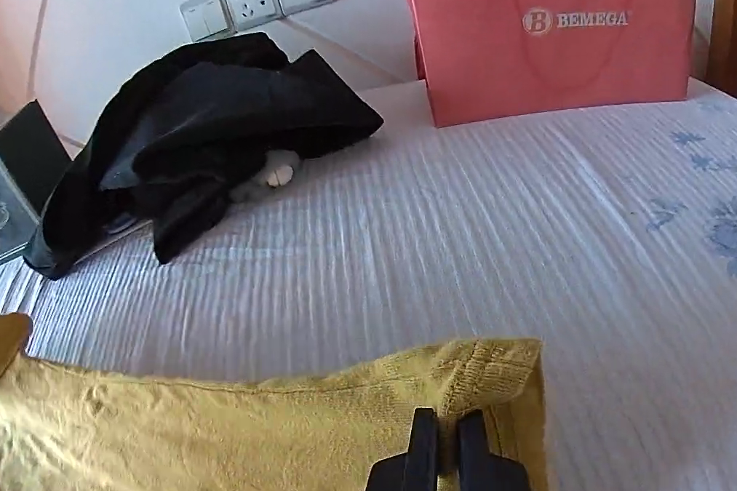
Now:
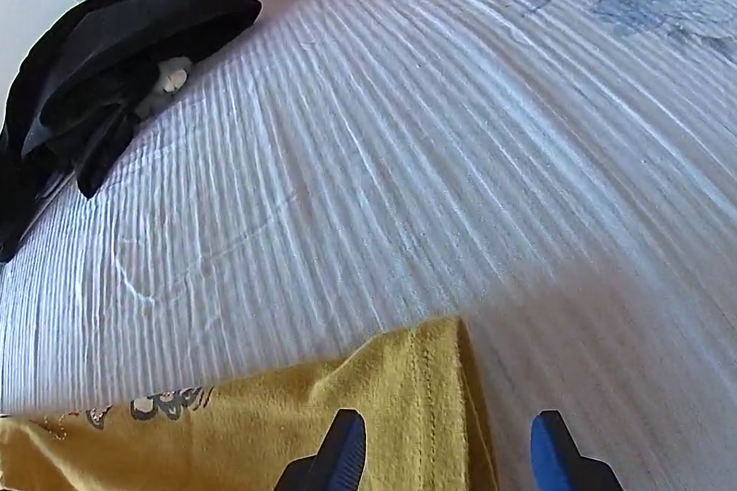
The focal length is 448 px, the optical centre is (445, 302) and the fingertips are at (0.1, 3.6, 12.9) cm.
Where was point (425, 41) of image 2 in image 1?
[552, 235]
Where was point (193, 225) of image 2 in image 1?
[284, 359]
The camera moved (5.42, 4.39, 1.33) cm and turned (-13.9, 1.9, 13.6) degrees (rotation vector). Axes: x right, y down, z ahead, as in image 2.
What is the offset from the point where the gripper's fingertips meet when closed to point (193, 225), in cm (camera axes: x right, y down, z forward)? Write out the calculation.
Same point in image 1: (284, 359)
Lens distortion: too large to triangulate
Depth by eye ≈ 24.0 cm
Right of the camera ≈ -15.4 cm
Down from the camera ≈ -4.7 cm
Offset = (right, down, depth) - fingertips = (-15.4, -4.7, 24.0) - (0.1, 3.6, 12.9) = (-15.5, -8.3, 11.1) cm
Between the fingers? no
